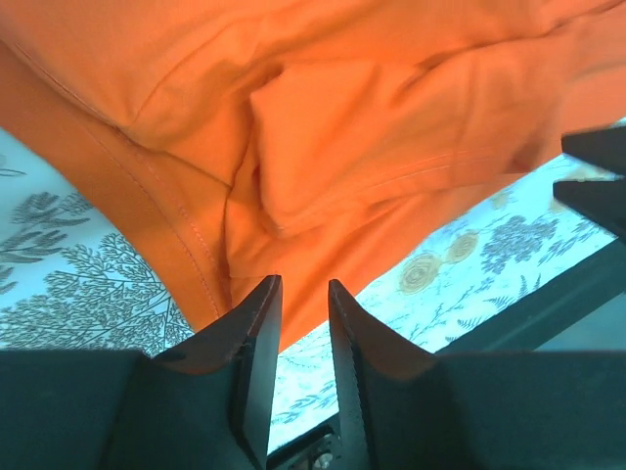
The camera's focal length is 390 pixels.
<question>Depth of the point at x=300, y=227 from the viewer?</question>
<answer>17.7 centimetres</answer>
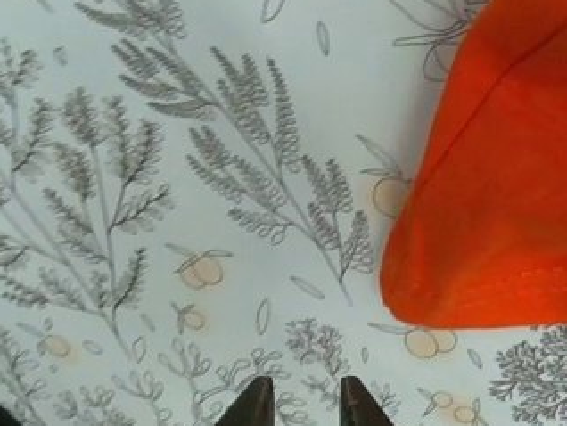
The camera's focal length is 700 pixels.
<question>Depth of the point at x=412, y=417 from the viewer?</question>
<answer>21.4 centimetres</answer>
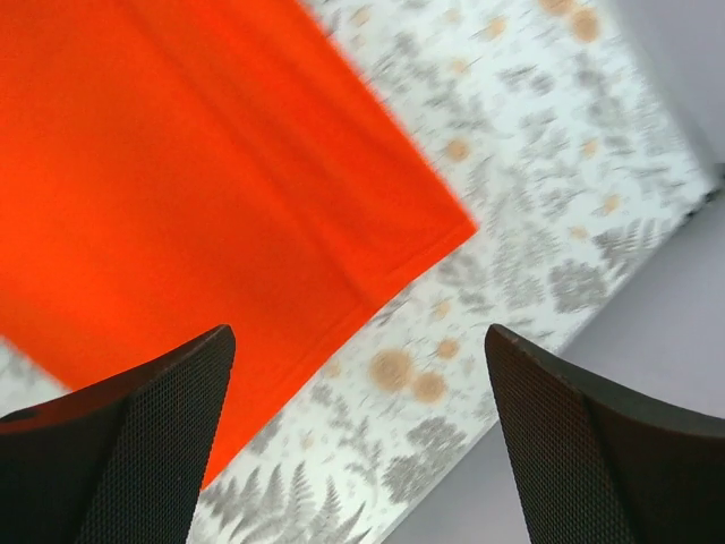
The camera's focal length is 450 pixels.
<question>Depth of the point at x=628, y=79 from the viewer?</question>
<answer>40.8 centimetres</answer>
